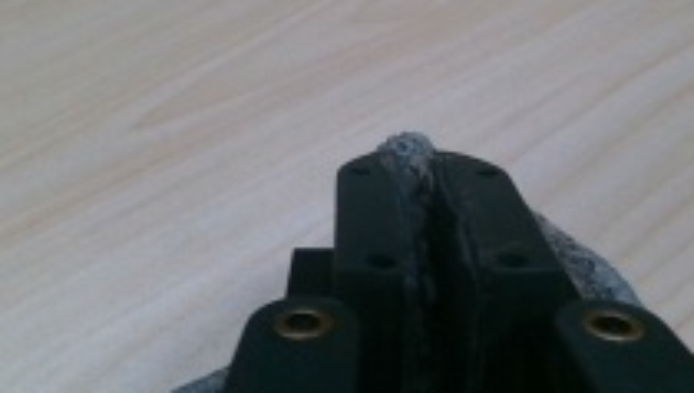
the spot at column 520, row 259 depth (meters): 0.080
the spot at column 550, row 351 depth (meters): 0.073
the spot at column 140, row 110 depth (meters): 0.204
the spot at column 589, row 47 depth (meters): 0.213
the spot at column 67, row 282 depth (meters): 0.176
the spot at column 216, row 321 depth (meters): 0.170
